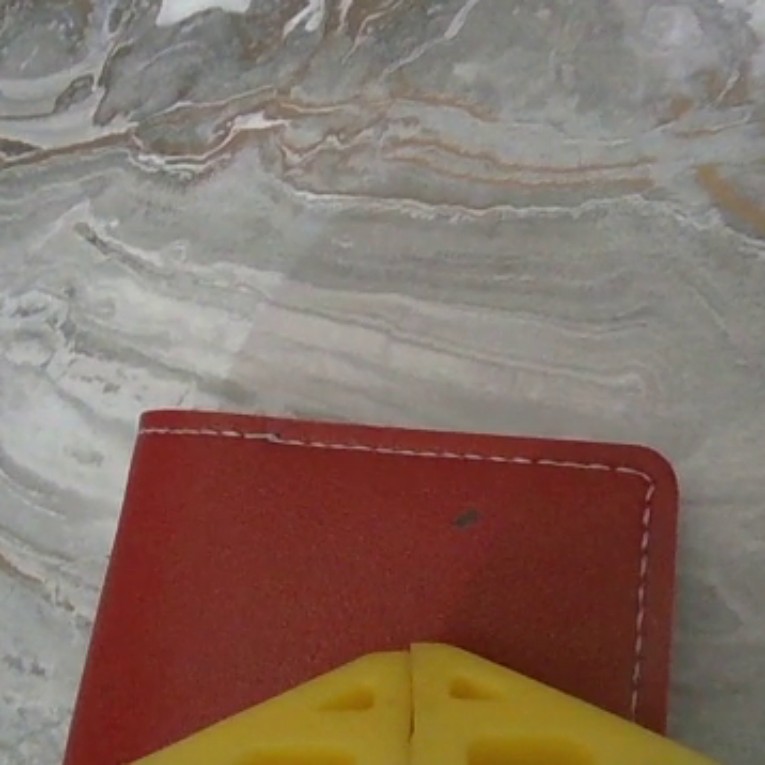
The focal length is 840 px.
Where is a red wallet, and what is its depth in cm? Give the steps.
Pixel: (285, 550)
Edge pixels: (96, 618), (668, 652)
Size in pixels = sqrt((668 - 96)^2 + (652 - 618)^2) = 573 px
True size ≈ 6.8 cm
Distance = focal length * true size / size in pixels = 840 * 6.8 / 573 = 10.0 cm
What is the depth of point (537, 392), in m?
0.106
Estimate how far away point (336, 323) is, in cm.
11.8
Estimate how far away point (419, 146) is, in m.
0.122
